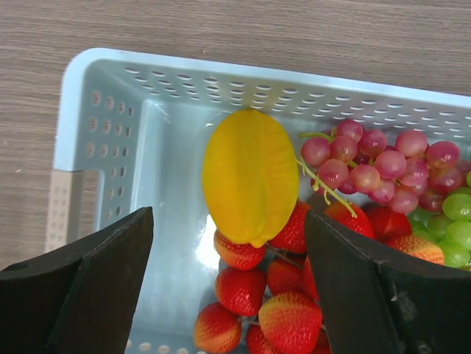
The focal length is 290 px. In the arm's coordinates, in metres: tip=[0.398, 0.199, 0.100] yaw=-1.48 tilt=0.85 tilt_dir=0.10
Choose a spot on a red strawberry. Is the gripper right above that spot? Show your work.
Red strawberry: at (239, 287)
Going straight down, the gripper lands at: (228, 210)
Gap right in the picture ≈ 0.008 m
Gap up in the picture ≈ -0.059 m
Picture right, in the arm's axes = (cos(yaw), sin(yaw)) = (cos(-1.48), sin(-1.48)) = (0.091, -0.996)
Picture up, in the arm's axes = (-sin(yaw), cos(yaw)) = (0.996, 0.091)
Move = gap right × picture right + gap up × picture up = 0.008 × (0.091, -0.996) + (-0.059) × (0.996, 0.091) = (-0.058, -0.013) m
New position = tip + move = (0.398, 0.199) + (-0.058, -0.013) = (0.340, 0.186) m
Length of the move = √((-0.058)² + (-0.013)²) = 0.059 m
Lined up (within 0.02 m)? 0.059 ≥ 0.02, so no
